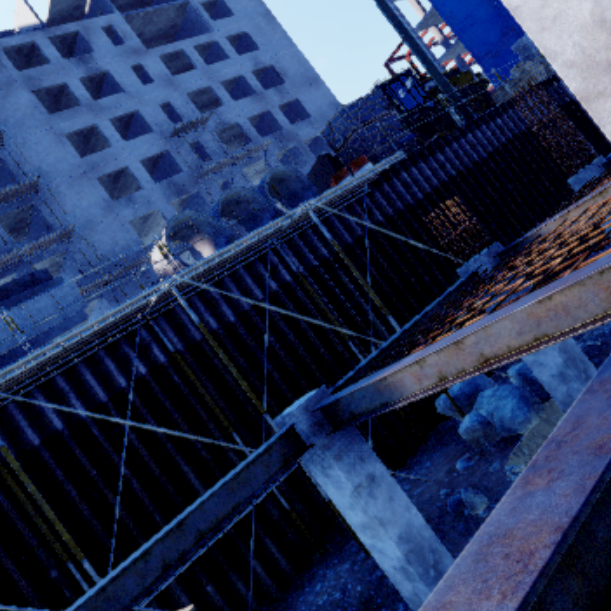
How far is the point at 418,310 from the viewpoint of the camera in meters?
15.6

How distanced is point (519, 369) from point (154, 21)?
50448mm

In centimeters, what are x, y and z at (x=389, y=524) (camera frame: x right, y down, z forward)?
(103, 281, 703)

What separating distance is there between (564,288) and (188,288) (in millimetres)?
8804

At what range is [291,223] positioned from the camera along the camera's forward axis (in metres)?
13.8

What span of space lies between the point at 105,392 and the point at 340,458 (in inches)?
212

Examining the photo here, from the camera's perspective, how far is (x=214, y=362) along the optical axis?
1175 centimetres

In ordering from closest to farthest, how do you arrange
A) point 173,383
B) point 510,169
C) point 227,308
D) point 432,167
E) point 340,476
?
point 340,476 < point 173,383 < point 227,308 < point 432,167 < point 510,169

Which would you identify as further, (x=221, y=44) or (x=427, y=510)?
(x=221, y=44)

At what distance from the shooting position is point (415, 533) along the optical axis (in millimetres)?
7179

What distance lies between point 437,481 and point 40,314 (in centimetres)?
1016

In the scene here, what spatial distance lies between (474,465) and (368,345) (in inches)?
169

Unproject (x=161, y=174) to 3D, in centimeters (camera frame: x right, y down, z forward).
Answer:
(-1245, -1082, 4735)

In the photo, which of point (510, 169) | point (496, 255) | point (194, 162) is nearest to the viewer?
point (496, 255)

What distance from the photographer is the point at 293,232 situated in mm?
14504

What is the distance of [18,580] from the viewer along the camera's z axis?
8091 mm

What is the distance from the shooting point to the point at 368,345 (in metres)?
14.3

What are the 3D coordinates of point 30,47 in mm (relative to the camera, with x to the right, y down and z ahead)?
(-21692, -19962, 43492)

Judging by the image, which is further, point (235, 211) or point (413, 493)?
point (235, 211)

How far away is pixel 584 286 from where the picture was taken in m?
4.52

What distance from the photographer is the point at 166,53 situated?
49034 millimetres

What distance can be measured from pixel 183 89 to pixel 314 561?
148 ft

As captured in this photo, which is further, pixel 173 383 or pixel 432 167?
pixel 432 167
